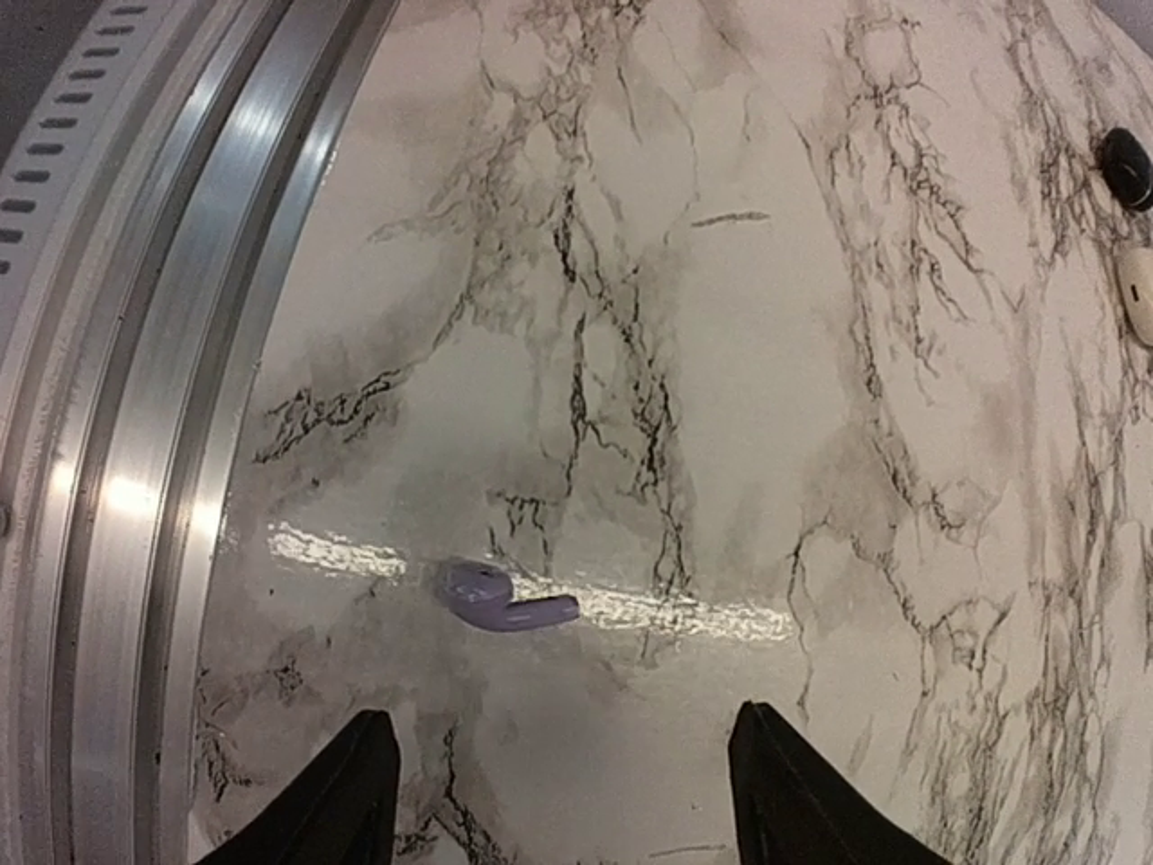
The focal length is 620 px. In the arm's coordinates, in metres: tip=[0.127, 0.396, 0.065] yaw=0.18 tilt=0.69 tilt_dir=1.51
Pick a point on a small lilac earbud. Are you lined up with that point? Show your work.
Small lilac earbud: at (474, 586)
Spot straight below the gripper: (524, 684)
Error right in the picture ≈ -0.012 m
Error up in the picture ≈ 0.025 m
Picture right, in the arm's axes = (cos(yaw), sin(yaw)) = (cos(0.18), sin(0.18)) = (0.984, 0.179)
Picture up, in the arm's axes = (-sin(yaw), cos(yaw)) = (-0.179, 0.984)
Move = error right × picture right + error up × picture up = -0.012 × (0.984, 0.179) + 0.025 × (-0.179, 0.984) = (-0.016, 0.022) m
Goal = tip + move = (0.127, 0.396) + (-0.016, 0.022) = (0.111, 0.418) m
Distance to move = √((-0.016)² + 0.022²) = 0.027 m
Lined up (within 0.02 m)? 0.027 ≥ 0.02, so no
